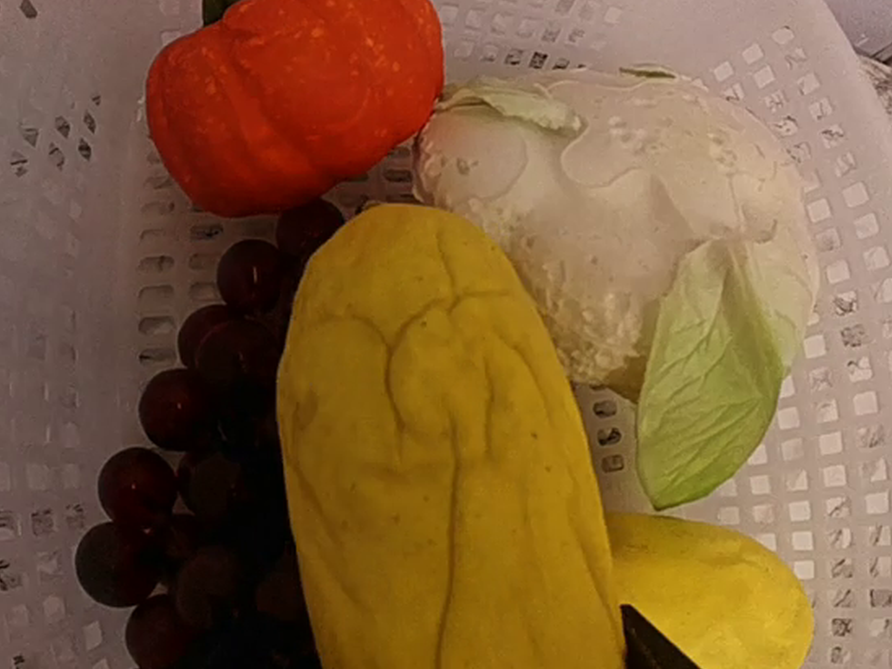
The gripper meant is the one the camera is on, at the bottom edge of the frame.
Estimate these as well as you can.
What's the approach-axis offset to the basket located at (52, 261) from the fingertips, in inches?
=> 2.2 in.
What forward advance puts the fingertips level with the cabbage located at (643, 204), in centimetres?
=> 5.1 cm.
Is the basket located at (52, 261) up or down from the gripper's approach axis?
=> Up.
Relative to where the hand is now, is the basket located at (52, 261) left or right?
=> Left.
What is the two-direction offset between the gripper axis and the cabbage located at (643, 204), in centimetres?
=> Right 4.6 cm / up 7.1 cm.
